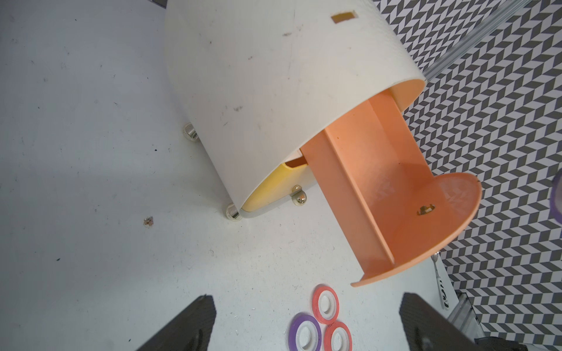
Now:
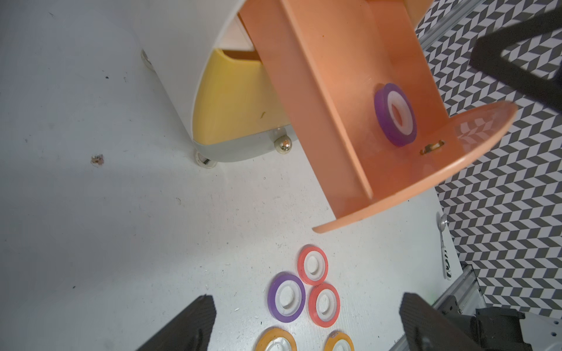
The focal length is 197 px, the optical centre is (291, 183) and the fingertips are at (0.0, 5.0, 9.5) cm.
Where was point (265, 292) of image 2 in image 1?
[286, 333]
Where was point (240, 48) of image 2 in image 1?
[294, 158]
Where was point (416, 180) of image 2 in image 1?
[424, 247]
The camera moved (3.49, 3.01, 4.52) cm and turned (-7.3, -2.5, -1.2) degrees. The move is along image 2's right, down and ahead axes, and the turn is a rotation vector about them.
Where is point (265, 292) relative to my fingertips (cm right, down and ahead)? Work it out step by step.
Match in image 1: (286, 333)
Lens distortion: small
With the camera's turn undone = (286, 333) rotated by (7.3, 2.5, 1.2) degrees = (292, 297)
Disparity in x = 292 - 265 = 27 px
Pixels from centre = 292 - 291 = 1 px
Depth = (focal length * move right - pixels from centre * move ahead) / disparity = (197 * 3.49 - 1 * 4.52) / 27 = (687.53 - 4.52) / 27 = 683.01 / 27 = 25.3 cm
Right of the camera ~ -3.4 cm
Down from the camera ~ 13.0 cm
Offset = (right, down, depth) - fingertips = (-3.4, 13.0, 25.3) - (0.0, 5.0, 9.5) = (-3.4, 8.0, 15.8) cm
Between the fingers? no
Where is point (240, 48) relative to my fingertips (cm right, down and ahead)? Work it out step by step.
Match in image 1: (294, 158)
Lens distortion: small
With the camera's turn undone = (294, 158) rotated by (7.3, 2.5, 1.2) degrees = (304, 132)
Disparity in y = 132 - 48 = 84 px
Pixels from centre = 132 - 183 = -51 px
Depth = (focal length * move down - pixels from centre * move ahead) / disparity = (197 * 3.01 - (-51) * 4.52) / 84 = (592.97 - (-230.52)) / 84 = 823.49 / 84 = 9.8 cm
Right of the camera ~ -2.6 cm
Down from the camera ~ -6.4 cm
Offset = (right, down, depth) - fingertips = (-2.6, -6.4, 9.8) - (0.0, 5.0, 9.5) = (-2.6, -11.4, 0.3) cm
Between the fingers? no
